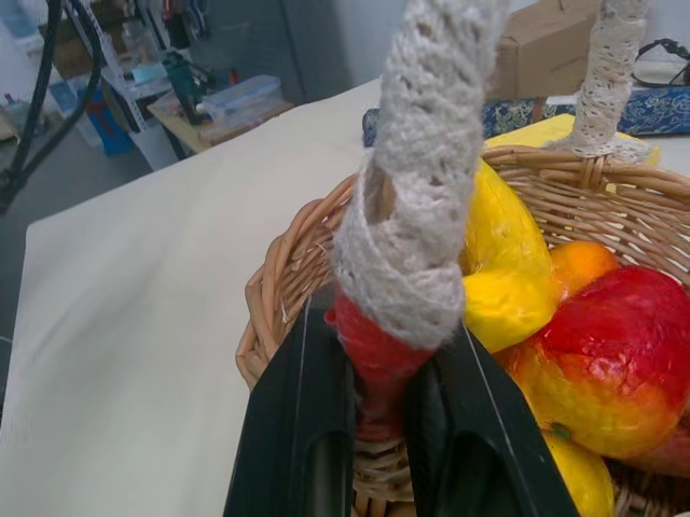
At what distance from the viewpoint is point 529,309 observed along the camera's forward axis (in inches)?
5.48

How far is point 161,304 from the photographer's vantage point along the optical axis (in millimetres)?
392

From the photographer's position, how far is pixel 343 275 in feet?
0.198

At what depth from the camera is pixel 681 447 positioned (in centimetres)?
14.1

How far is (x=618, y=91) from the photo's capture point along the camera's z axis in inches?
7.91

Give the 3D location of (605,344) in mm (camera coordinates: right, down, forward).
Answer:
(84, 27, 133)

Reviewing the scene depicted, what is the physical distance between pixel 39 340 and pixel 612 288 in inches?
17.80

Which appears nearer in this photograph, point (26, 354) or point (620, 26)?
point (620, 26)

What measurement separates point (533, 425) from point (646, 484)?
156mm

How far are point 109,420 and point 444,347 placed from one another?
0.307 m

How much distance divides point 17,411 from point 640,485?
0.401m

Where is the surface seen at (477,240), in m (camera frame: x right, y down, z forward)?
(0.049, -0.006, 0.150)

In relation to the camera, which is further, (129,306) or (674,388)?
(129,306)

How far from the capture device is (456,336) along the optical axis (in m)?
0.070

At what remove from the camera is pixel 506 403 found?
62 mm

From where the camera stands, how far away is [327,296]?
76mm

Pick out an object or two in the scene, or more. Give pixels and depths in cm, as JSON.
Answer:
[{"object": "red-and-yellow mango", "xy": [605, 354], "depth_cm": 13.1}, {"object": "lemon", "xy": [508, 306], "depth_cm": 13.7}]

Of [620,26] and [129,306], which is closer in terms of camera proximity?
[620,26]
